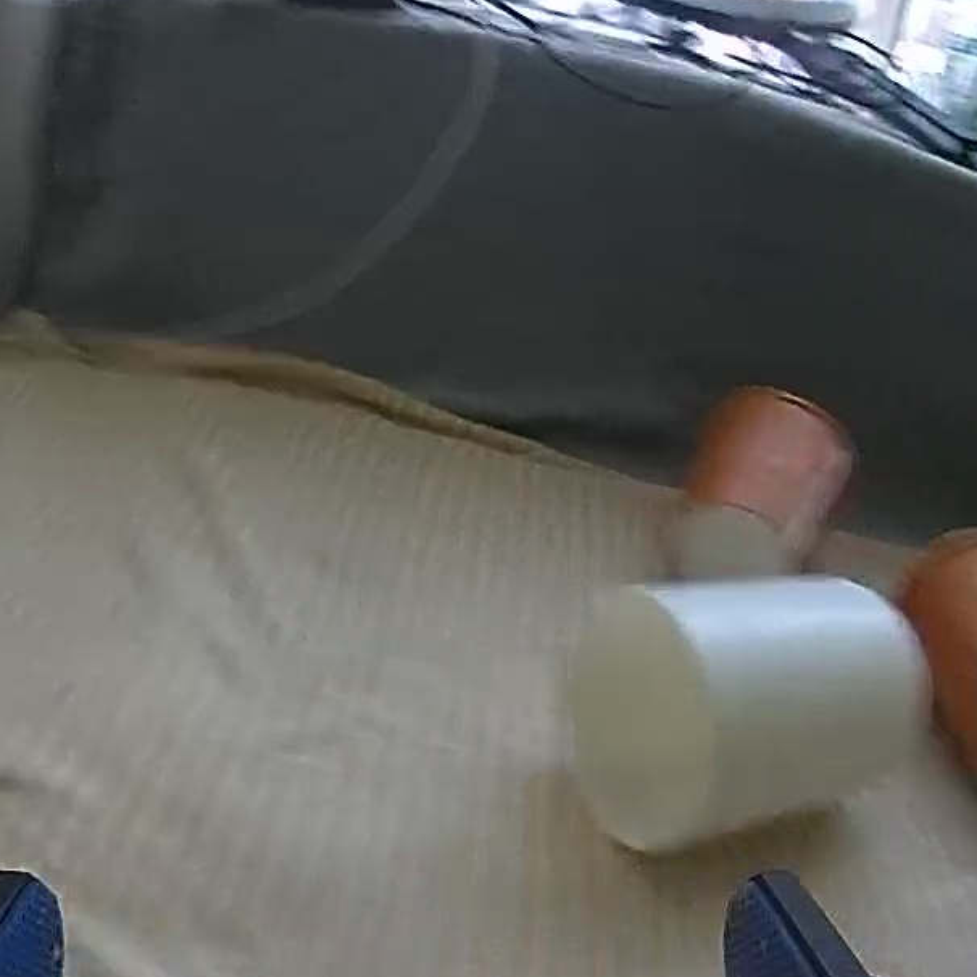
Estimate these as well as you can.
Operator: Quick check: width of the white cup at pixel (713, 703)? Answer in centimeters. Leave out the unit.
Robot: 6.5
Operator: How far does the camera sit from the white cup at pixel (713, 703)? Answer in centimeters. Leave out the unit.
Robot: 23.5
